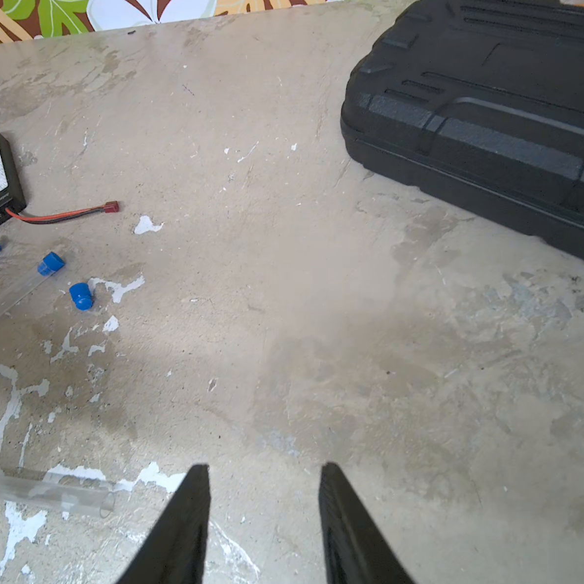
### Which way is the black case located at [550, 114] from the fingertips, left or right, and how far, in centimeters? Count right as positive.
+17.2

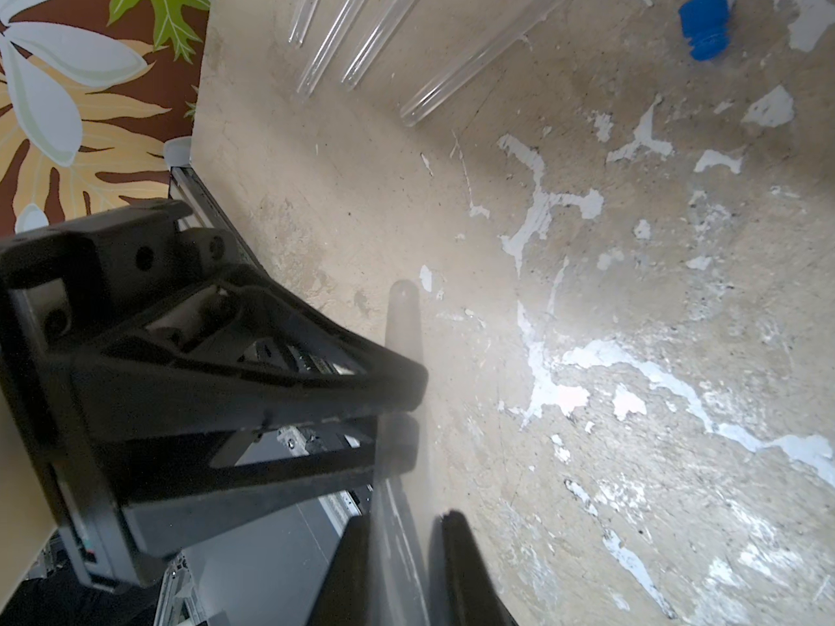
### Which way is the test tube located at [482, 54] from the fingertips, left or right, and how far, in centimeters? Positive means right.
+4.6

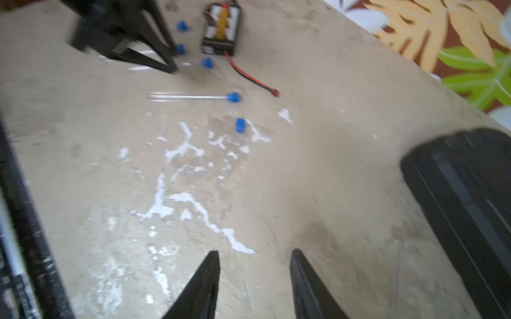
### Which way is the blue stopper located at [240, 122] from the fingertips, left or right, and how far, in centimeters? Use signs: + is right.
-2.6

